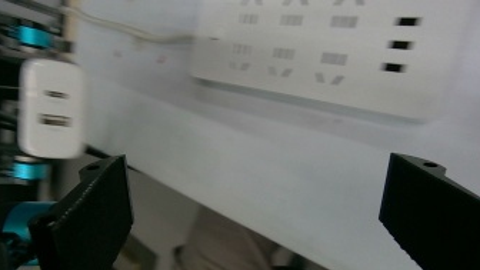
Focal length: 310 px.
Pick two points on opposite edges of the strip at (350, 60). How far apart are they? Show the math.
Physical size ≈ 21.1 cm
Endpoints: (192, 60), (452, 60)
Size in the image = 452 − 192 = 260 px
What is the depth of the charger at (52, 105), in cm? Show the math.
Physical size ≈ 5.1 cm
Endpoints: (50, 158), (54, 59)
Size in the image = √((54 − 50)² + (158 − 59)²) = 99 px
Distance = focal length × physical size / size in the image = 310 × 5.1 / 99 = 16.0 cm
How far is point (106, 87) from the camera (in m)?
0.455
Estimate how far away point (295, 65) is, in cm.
23.9
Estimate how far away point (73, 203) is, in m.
0.070
